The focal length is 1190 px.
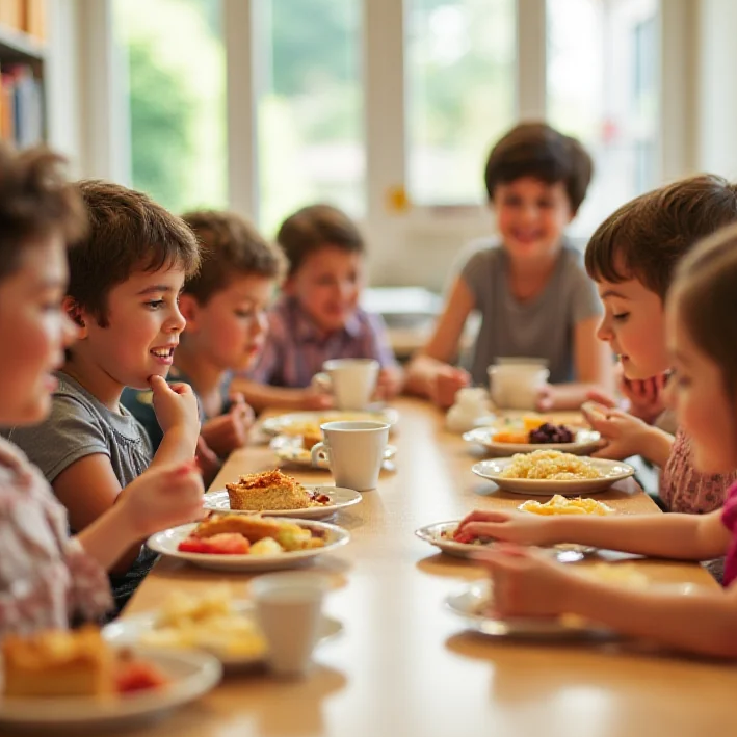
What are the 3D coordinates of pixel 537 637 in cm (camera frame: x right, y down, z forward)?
(15, 23, 103)

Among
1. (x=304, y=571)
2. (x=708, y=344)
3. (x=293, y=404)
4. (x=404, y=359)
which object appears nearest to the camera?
(x=708, y=344)

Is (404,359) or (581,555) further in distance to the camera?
(404,359)

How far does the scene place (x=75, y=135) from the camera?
4.50m

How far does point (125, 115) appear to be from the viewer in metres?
4.64

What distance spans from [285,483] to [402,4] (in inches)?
131

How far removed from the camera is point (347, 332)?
3169 millimetres

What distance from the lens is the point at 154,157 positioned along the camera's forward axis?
4657 mm

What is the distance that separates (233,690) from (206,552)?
0.35 m

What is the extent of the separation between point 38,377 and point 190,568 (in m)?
0.33

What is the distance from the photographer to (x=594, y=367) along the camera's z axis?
293cm

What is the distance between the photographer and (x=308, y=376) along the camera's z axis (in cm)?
313

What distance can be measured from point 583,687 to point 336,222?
224cm

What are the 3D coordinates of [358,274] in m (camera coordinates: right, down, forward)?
(-0.03, -0.24, 3.09)

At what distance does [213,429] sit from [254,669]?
1.26 metres

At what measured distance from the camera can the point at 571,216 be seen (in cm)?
315

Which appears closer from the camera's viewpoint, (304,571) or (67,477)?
(304,571)

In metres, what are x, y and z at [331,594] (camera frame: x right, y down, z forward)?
(-0.04, 0.22, 1.18)

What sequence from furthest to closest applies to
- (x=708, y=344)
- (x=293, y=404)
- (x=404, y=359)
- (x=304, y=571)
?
1. (x=404, y=359)
2. (x=293, y=404)
3. (x=304, y=571)
4. (x=708, y=344)

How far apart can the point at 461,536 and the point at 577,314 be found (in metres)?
1.84

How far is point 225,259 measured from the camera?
2.48 m

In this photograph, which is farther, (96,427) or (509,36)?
(509,36)

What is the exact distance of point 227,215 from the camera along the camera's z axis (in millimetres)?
2593
